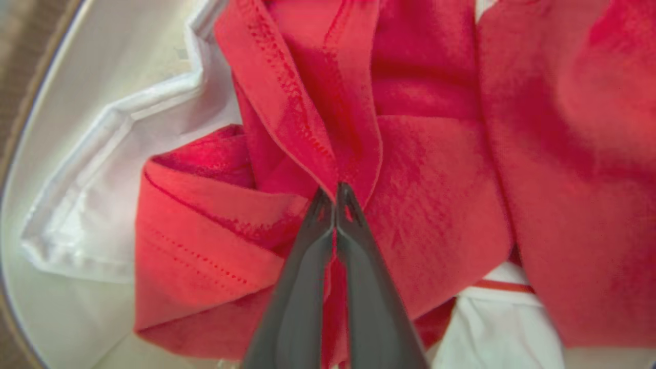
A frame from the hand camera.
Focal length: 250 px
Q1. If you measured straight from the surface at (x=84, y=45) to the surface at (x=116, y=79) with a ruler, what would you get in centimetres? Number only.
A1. 1.4

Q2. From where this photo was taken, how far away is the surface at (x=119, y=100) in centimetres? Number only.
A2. 9.0

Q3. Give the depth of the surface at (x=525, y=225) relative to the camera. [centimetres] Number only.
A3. 9.3

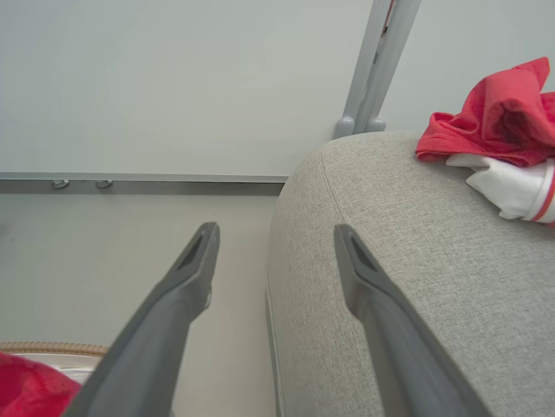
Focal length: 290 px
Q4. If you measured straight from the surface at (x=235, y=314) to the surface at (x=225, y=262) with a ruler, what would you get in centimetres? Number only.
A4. 11.7

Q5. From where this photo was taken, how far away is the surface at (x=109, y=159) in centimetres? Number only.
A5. 61.4

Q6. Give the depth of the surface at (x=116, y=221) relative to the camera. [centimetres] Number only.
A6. 64.0

